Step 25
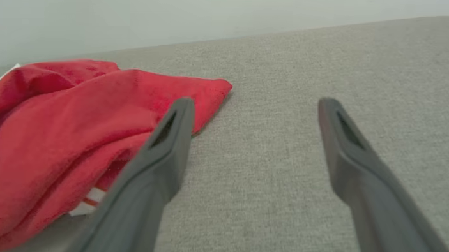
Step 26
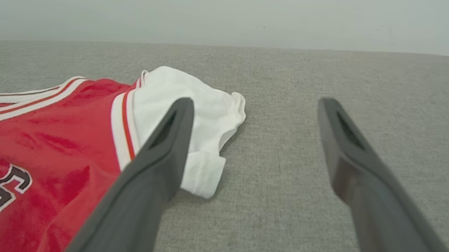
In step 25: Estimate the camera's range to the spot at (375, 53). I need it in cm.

31.6

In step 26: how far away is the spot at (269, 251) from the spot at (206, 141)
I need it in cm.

9.1

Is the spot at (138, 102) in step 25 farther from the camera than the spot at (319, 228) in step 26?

Yes.

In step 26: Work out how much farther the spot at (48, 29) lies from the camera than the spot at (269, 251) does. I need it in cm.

43.3

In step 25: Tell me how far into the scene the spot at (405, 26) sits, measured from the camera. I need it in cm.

36.9

